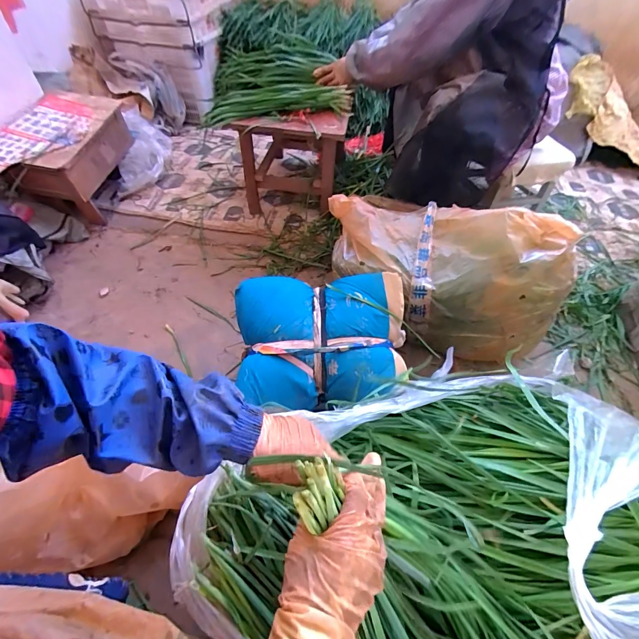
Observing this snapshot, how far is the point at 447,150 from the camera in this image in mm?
940

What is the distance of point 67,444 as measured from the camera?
28.7 cm

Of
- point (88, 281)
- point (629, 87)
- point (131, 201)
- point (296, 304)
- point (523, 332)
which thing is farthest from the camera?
point (629, 87)

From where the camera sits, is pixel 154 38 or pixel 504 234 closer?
pixel 504 234

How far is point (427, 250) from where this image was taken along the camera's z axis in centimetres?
79.8

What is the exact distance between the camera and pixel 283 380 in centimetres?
63.3

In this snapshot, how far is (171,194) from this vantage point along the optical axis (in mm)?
1280

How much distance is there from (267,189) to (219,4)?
907mm

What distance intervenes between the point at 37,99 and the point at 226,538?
4.596 feet

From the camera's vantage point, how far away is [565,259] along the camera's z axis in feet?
2.354

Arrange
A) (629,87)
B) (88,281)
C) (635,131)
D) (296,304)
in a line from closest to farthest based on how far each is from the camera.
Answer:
(296,304) < (88,281) < (635,131) < (629,87)

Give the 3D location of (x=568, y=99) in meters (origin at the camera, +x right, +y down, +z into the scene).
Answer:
(1.018, -0.901, 1.372)

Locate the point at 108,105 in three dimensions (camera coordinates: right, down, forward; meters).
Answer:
(-0.699, -0.706, 1.107)

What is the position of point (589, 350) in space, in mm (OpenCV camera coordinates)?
(779, 89, 969)

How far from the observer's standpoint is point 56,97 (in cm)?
110.0

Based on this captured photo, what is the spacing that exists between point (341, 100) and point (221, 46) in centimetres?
87.0

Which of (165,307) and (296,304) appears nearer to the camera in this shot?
(296,304)

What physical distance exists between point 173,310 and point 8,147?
0.657 metres

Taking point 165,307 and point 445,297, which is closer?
point 445,297

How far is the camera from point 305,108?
0.988m

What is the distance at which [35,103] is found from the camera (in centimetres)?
105.9

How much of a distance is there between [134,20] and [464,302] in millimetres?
1559

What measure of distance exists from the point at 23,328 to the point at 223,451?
0.611ft
